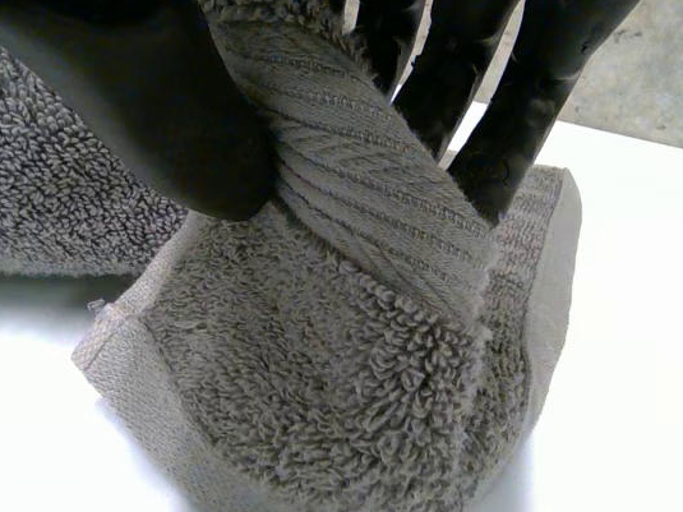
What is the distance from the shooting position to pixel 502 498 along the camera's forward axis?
0.251 meters

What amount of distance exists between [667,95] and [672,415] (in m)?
0.430

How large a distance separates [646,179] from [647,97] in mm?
126

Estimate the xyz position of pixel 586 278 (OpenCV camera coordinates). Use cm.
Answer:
(18.6, 1.7, 38.7)

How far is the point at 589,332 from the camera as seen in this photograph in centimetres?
34.6

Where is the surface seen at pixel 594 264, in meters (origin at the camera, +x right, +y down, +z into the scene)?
(0.199, 0.007, 0.403)

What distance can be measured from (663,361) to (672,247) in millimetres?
148

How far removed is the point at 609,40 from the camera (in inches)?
22.36

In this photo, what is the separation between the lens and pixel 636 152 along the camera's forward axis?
57.4 cm

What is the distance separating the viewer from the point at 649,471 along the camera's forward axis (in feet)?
0.907

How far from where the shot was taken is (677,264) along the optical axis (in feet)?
1.378

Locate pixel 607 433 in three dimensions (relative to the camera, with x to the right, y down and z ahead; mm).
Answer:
(149, 99, 289)

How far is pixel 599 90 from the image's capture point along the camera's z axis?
1.951 ft

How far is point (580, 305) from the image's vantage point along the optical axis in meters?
0.364

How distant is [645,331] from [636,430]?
3.51 inches

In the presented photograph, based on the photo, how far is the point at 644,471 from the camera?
0.905 ft
